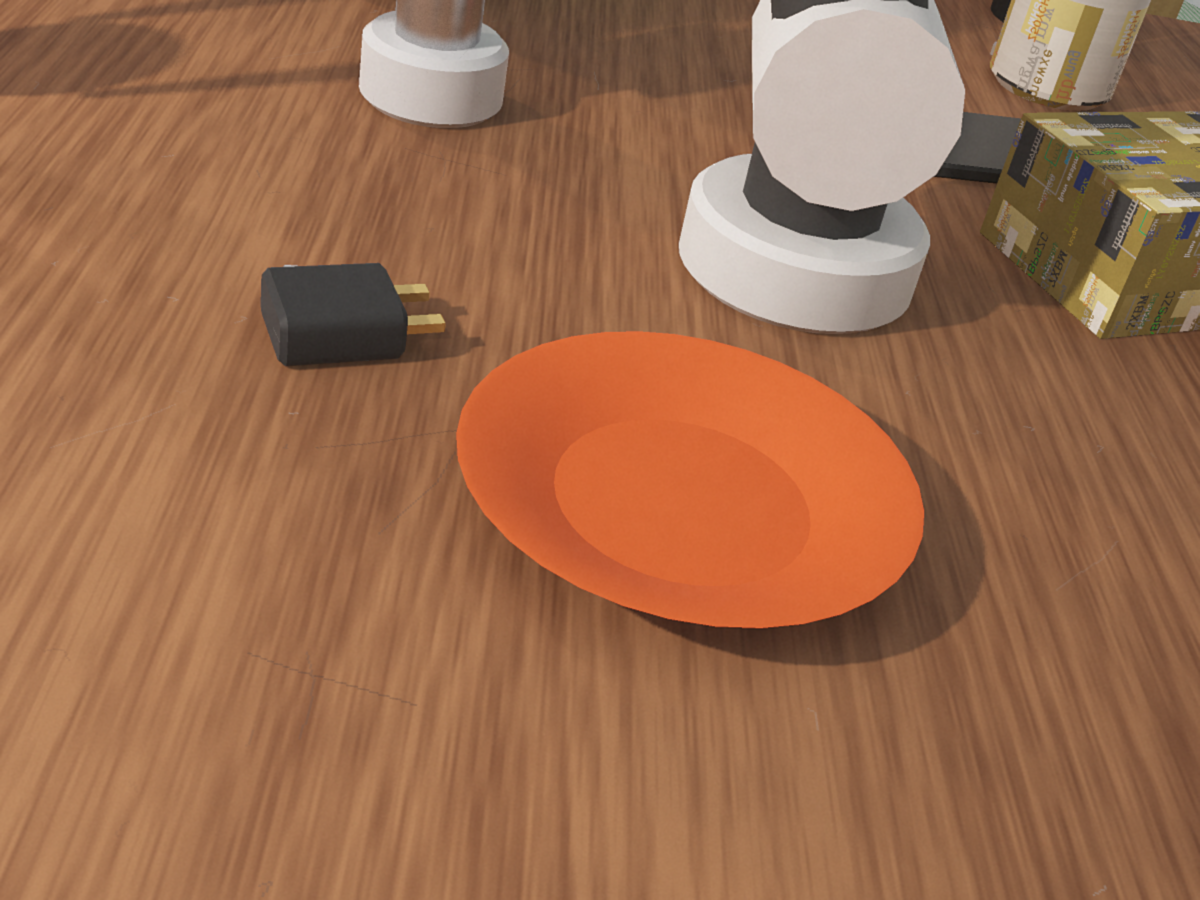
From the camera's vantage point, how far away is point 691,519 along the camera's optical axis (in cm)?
47.3

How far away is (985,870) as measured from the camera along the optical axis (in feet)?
1.244

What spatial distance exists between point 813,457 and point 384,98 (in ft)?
1.016

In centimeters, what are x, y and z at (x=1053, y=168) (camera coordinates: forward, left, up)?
(64.7, -20.8, 12.9)

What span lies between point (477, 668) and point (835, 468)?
0.160 meters

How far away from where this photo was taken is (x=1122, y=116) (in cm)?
67.9

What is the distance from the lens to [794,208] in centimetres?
58.3

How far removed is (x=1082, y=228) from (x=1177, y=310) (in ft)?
0.190

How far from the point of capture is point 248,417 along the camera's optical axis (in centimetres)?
48.4

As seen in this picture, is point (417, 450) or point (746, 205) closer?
point (417, 450)

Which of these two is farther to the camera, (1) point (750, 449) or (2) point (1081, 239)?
(2) point (1081, 239)

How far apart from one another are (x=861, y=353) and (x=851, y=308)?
0.019 metres

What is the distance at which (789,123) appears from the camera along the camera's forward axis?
54.6 centimetres

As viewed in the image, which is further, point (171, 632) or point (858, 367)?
point (858, 367)

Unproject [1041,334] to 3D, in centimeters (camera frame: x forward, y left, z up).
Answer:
(62.6, -19.6, 5.1)

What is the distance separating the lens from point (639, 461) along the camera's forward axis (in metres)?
0.494

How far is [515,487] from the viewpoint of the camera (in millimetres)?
458

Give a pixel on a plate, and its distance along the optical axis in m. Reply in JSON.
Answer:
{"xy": [690, 479], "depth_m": 0.490}
